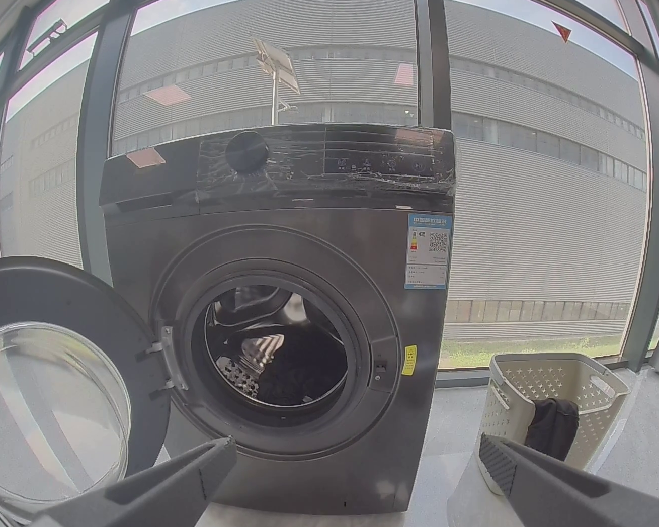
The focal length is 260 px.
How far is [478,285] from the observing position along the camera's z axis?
3.296ft

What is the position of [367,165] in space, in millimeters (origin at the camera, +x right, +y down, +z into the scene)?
(50, -136, 355)

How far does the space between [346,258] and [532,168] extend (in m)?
1.073

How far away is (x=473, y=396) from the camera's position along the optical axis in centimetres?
95.1

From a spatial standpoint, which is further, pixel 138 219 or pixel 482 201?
pixel 482 201

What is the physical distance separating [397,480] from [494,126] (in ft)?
4.109

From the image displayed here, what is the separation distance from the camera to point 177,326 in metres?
0.425

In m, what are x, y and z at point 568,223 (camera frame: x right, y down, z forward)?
(1.091, -0.234, 0.935)

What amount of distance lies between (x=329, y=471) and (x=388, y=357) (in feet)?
0.985

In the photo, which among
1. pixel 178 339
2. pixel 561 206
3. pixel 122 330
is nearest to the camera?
pixel 122 330

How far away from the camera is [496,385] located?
554 mm

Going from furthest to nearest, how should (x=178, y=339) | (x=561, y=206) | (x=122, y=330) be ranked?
1. (x=561, y=206)
2. (x=178, y=339)
3. (x=122, y=330)

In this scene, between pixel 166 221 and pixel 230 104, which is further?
pixel 230 104

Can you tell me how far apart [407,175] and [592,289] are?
4.651 ft

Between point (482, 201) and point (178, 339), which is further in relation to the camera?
point (482, 201)

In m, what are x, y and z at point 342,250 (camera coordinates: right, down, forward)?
(0.018, -0.019, 0.381)

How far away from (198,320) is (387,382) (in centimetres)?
34.8

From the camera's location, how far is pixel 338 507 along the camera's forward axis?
460 millimetres

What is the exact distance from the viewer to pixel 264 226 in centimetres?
38.3

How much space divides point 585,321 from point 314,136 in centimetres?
159.7

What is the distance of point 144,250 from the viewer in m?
0.402

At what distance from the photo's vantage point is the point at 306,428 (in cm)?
43.5

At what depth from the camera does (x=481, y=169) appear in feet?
3.057
